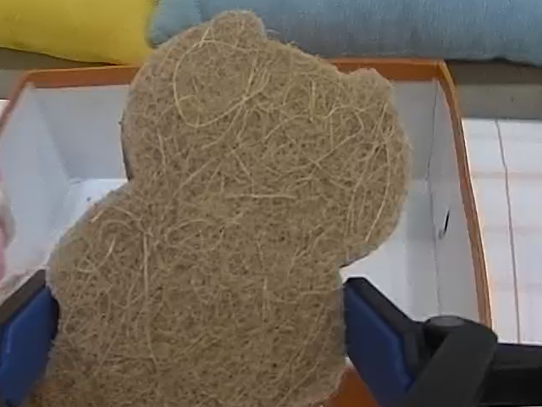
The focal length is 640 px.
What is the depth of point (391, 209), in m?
0.138
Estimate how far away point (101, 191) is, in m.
0.508
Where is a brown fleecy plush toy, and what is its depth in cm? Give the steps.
Pixel: (196, 283)
Opposite edges: (103, 198), (341, 309)
Size in pixels = √((341 − 103)² + (309 − 198)²) = 263 px
Real size ≈ 5.5 cm
Depth = focal length × real size / size in pixels = 640 × 5.5 / 263 = 13.4 cm
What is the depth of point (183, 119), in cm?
14.1
